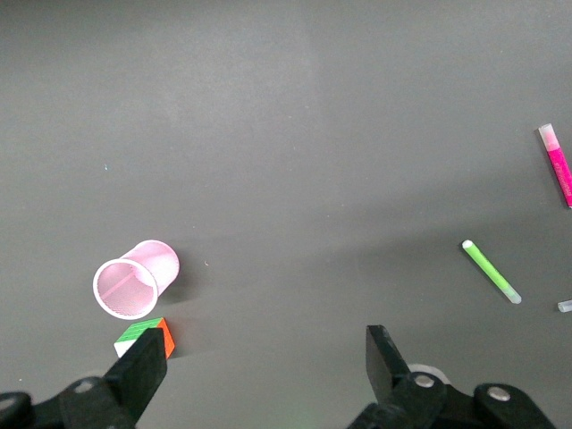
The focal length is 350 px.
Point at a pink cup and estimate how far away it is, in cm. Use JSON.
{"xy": [130, 281], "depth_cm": 53.3}
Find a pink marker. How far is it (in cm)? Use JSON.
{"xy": [547, 131], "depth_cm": 47.5}
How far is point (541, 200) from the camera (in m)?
0.501
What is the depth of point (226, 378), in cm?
61.0
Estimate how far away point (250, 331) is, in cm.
58.3
